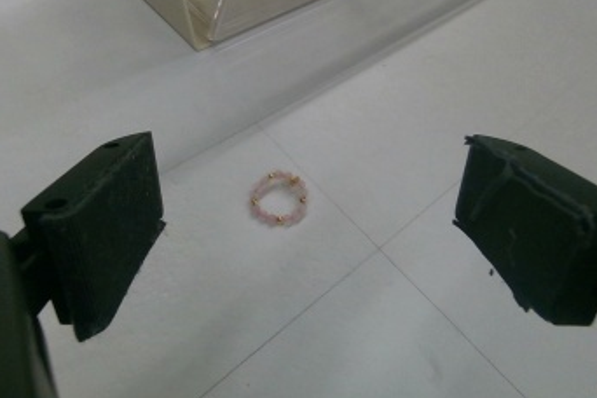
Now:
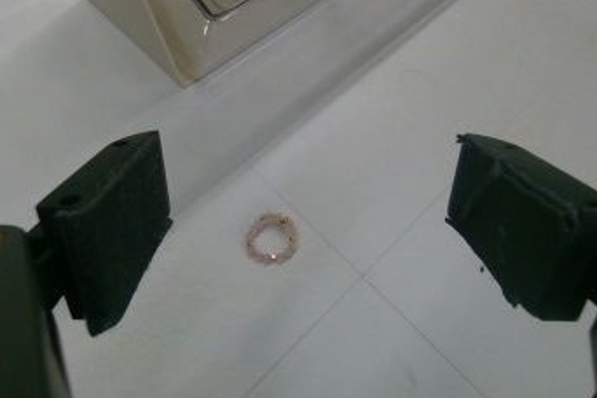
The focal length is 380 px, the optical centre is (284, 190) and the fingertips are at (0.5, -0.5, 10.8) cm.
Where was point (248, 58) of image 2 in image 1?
[267, 33]
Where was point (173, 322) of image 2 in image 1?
[157, 278]
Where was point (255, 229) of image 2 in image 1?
[261, 187]
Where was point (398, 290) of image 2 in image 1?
[419, 268]
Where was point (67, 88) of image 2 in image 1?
[76, 40]
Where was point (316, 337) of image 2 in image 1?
[324, 310]
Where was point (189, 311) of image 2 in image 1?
[177, 268]
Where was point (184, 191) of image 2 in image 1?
[187, 144]
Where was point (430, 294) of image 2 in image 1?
[455, 275]
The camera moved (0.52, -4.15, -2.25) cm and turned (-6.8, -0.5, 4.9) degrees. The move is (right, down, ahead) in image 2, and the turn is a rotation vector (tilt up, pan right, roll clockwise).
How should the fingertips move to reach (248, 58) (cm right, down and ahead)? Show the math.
Match in image 1: (267, 33)
Lens distortion: small
Without the rotation = (267, 33) rotated by (6.8, 0.5, -4.9) degrees = (253, -21)
Shift in y = -21 - 58 = -79 px
Pixels from centre = -21 - 190 = -211 px
Depth = (focal length · move down - pixels from centre · move ahead) / shift = (380 · (-4.15) - (-211) · (-2.25)) / (-79) = (-1577 - 474.75) / (-79) = -2051.75 / (-79) = 26.0 cm
Right of the camera = (x - centre x) · depth / focal length = (248 - 284) · 26.0 / 380 = -2.5 cm
Down from the camera = (y - centre y) · depth / focal length = (58 - 190) · 26.0 / 380 = -9.0 cm
From the fingertips = (right, down, depth) - fingertips = (-2.5, -9.0, 26.0) - (0.5, -0.5, 10.8) = (-3.0, -8.5, 15.2) cm
Would closing now pinch that exact spot? no
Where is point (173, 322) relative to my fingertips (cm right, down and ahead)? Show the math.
Match in image 1: (157, 278)
Lens distortion: small
Without the rotation = (157, 278) rotated by (6.8, 0.5, -4.9) degrees = (169, 241)
Shift in y = 241 - 322 = -81 px
Pixels from centre = 241 - 190 = 51 px
Depth = (focal length · move down - pixels from centre · move ahead) / shift = (380 · (-4.15) - 51 · (-2.25)) / (-81) = (-1577 - (-114.75)) / (-81) = -1462.25 / (-81) = 18.1 cm
Right of the camera = (x - centre x) · depth / focal length = (173 - 284) · 18.1 / 380 = -5.3 cm
Down from the camera = (y - centre y) · depth / focal length = (322 - 190) · 18.1 / 380 = 6.3 cm
From the fingertips = (right, down, depth) - fingertips = (-5.3, 6.3, 18.1) - (0.5, -0.5, 10.8) = (-5.8, 6.8, 7.3) cm
Would closing now pinch that exact spot? no
